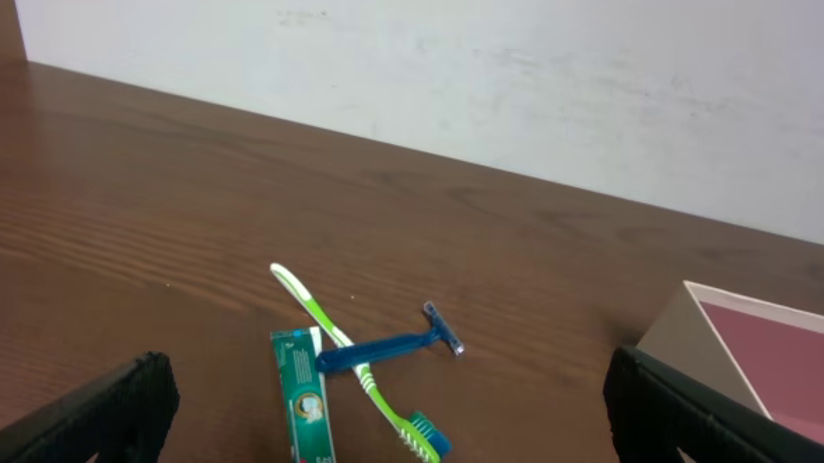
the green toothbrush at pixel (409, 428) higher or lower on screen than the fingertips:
lower
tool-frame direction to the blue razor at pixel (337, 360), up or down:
down
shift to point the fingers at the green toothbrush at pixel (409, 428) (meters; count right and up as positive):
[0.017, -0.153]
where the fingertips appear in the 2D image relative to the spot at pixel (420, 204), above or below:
below
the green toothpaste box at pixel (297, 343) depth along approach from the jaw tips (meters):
0.155
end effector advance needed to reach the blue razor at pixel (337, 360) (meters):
0.143
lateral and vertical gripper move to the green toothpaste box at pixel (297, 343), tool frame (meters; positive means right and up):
[-0.053, -0.133]
